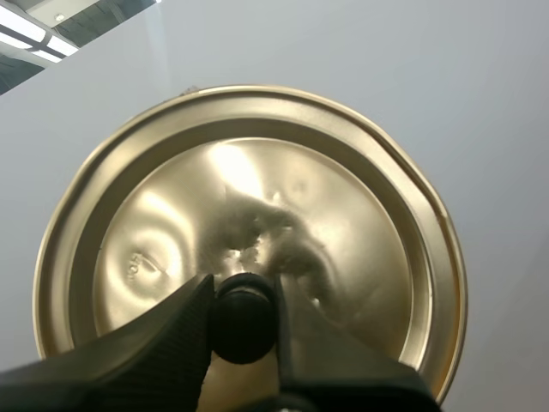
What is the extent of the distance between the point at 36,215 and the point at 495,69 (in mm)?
619

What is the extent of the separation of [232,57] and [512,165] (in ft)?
1.26

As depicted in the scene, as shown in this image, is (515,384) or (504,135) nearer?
(504,135)

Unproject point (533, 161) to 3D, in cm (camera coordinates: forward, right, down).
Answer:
(42.3, 32.4, -5.6)

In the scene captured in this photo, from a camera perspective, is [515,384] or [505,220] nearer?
[505,220]

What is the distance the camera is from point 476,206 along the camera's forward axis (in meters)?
0.42

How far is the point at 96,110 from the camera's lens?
42.8cm

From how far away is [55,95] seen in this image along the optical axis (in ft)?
1.40

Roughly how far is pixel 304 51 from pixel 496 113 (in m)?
0.26

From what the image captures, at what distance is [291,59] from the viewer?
429mm

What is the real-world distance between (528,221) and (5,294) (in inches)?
26.63

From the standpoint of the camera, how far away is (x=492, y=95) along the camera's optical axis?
1.386ft

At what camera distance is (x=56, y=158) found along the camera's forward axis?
42.6cm

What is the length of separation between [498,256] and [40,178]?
23.45 inches

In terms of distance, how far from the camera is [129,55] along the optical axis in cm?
43.0

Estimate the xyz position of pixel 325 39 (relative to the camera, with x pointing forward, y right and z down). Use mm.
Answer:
(429, 58, -215)

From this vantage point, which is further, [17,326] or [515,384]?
[515,384]

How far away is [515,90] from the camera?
422mm

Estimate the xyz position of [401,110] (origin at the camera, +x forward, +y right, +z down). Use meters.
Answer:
(0.423, 0.153, -0.121)

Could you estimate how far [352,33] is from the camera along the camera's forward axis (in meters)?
0.43

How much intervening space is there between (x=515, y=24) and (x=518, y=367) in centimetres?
47.1
